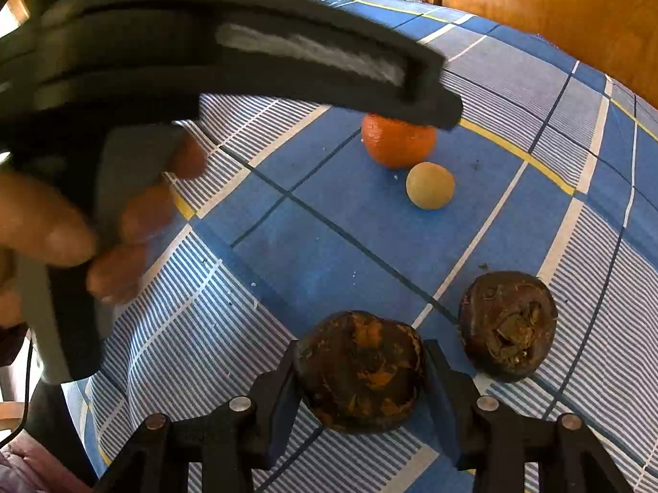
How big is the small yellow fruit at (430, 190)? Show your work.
Real size ≈ 2.3 cm
Endpoints: (430, 162), (430, 209)
Size in pixels = 209 - 162 = 47 px
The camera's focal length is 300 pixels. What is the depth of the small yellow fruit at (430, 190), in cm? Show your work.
Distance from the camera = focal length · real size / size in pixels = 300 · 2.3 / 47 = 14.7 cm
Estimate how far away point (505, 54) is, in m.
0.197
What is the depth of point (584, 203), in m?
0.138
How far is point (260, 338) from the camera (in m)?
0.129
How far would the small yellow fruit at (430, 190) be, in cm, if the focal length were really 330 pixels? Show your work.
Distance from the camera = focal length · real size / size in pixels = 330 · 2.3 / 47 = 16.1 cm
